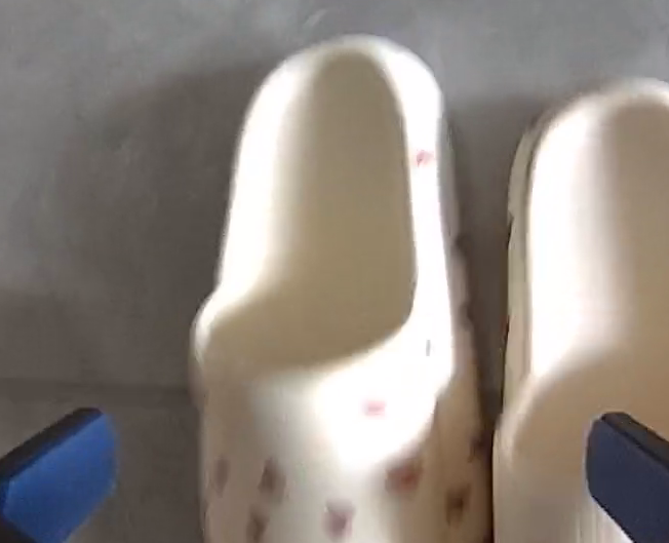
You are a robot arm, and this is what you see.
(1) Estimate, in the real 3D scene, the distance from point (288, 31) to point (176, 380).
Solution: 0.174 metres.
(2) Point (288, 31) — depth?
Solution: 0.357 metres.
(3) In this image, is point (408, 8) over 0.56 metres away from the camera?
Solution: Nope.
(4) For the log: distance between point (269, 14) and point (408, 8)?
Solution: 0.074 metres.
(5) How far off is point (269, 14) from whoever took this picture?
Solution: 0.365 metres.
(6) Depth estimate for point (253, 21), please.
Solution: 0.368 metres.
(7) is the camera less than 0.5 metres away from point (174, 305)
Solution: Yep.
